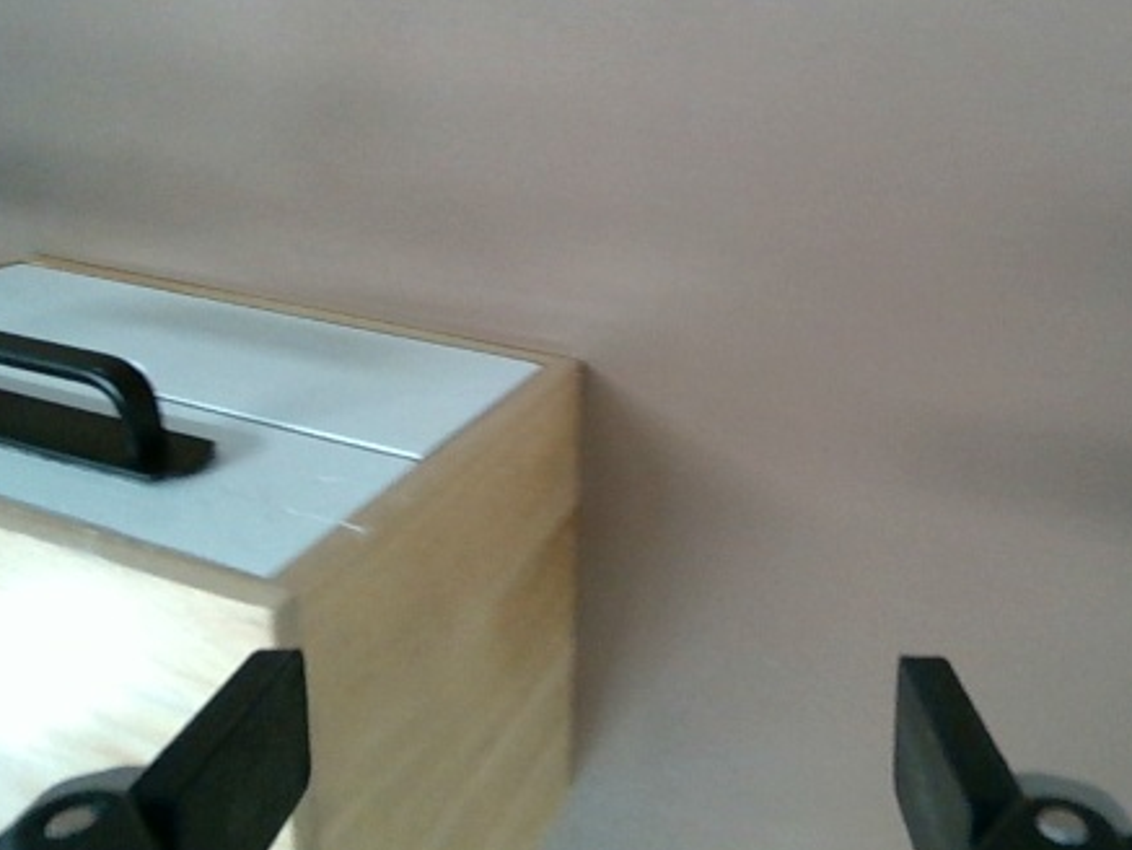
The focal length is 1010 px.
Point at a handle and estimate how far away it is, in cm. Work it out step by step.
Position in the image: (29, 423)
Endpoints: (11, 444), (35, 341)
Apparent size = √((35 - 11)² + (444 - 341)²) = 106 px
True size ≈ 3.7 cm
Distance from the camera = focal length × true size / apparent size = 1010 × 3.7 / 106 = 35.3 cm
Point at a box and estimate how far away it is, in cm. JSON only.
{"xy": [45, 612], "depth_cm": 30.3}
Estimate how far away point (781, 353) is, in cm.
42.0
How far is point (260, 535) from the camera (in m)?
0.306
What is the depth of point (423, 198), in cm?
45.6
